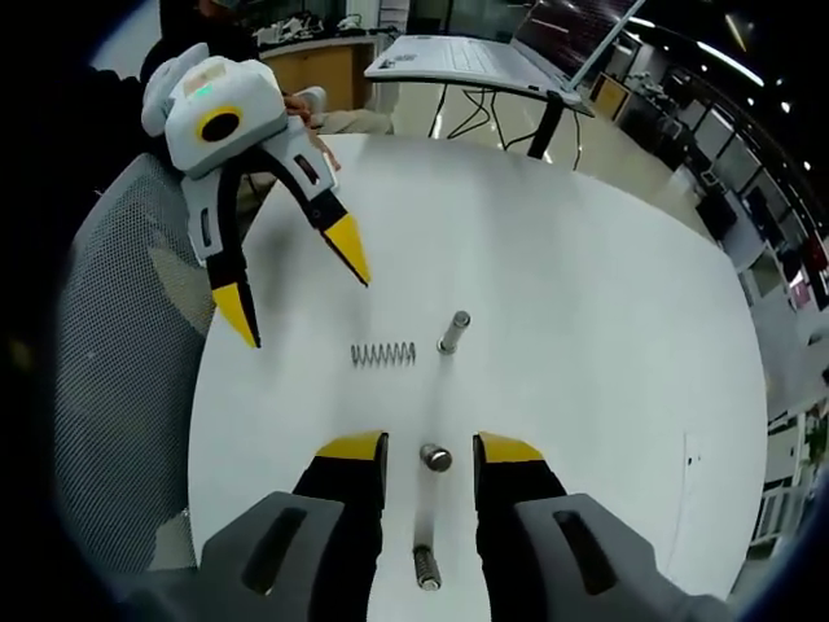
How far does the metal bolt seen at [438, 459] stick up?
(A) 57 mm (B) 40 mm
A
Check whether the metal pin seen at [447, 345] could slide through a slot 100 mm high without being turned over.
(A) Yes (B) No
A
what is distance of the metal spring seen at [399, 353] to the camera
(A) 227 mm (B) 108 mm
A
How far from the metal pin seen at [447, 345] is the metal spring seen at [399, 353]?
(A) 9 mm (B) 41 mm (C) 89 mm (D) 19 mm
B
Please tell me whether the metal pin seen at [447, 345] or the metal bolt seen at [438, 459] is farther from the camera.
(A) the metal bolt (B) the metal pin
B
